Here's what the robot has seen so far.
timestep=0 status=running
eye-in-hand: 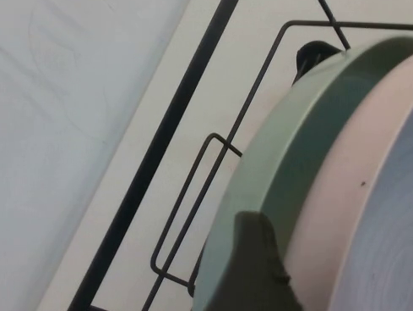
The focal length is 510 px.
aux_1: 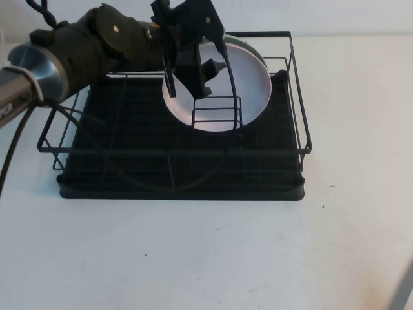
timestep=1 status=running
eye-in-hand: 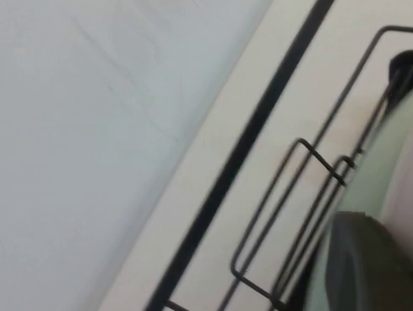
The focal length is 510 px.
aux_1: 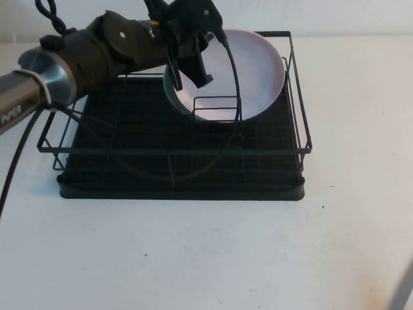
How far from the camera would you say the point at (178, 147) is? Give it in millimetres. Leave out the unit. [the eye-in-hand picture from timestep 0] 471
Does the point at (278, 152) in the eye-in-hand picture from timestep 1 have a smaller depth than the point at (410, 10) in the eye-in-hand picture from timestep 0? no
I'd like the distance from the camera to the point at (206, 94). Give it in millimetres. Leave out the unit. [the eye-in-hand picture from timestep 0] 475
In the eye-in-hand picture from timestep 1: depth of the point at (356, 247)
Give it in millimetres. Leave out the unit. 94
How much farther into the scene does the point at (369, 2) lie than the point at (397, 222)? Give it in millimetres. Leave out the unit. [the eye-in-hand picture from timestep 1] 367
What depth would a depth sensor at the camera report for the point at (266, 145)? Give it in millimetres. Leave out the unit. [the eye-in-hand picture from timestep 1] 467
